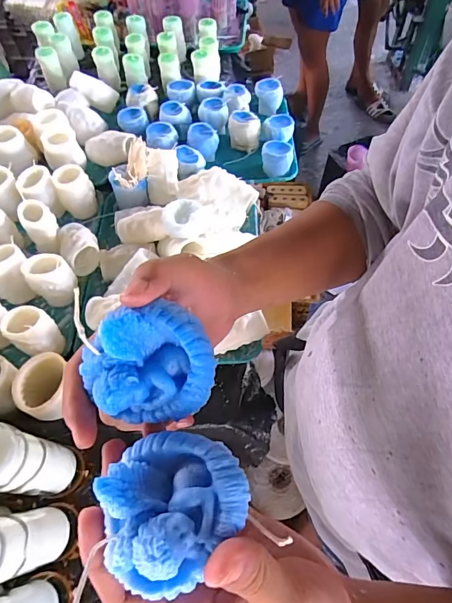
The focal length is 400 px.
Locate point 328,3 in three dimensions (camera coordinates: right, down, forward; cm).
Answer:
(37.9, -107.3, 142.0)

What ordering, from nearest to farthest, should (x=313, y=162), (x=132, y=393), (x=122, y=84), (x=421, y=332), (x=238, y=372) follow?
(x=132, y=393) < (x=421, y=332) < (x=238, y=372) < (x=122, y=84) < (x=313, y=162)

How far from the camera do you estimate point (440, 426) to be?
257 millimetres

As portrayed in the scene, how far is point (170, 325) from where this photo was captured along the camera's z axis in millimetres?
224

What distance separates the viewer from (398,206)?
0.339 metres

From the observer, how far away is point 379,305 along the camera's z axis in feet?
1.047

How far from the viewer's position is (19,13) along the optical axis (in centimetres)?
212.7

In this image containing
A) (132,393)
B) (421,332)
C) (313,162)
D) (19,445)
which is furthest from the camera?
(313,162)

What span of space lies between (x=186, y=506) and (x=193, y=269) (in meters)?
0.136

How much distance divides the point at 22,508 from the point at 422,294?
586 mm

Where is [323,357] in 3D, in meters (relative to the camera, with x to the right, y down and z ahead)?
(0.102, 0.057, 0.404)

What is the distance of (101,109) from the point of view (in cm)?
107.2

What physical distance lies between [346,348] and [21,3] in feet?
8.510

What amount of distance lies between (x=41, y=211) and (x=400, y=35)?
7.941ft

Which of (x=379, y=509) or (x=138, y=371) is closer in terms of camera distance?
(x=138, y=371)

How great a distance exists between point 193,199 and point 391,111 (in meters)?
1.776

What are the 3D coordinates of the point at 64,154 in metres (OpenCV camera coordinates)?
(-0.337, -0.314, 0.899)

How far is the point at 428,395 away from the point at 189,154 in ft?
2.593

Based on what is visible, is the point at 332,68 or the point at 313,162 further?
the point at 332,68

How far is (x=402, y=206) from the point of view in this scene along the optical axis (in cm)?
33.6

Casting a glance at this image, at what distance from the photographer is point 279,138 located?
972 mm

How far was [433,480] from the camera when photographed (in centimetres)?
26.6

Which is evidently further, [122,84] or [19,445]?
[122,84]
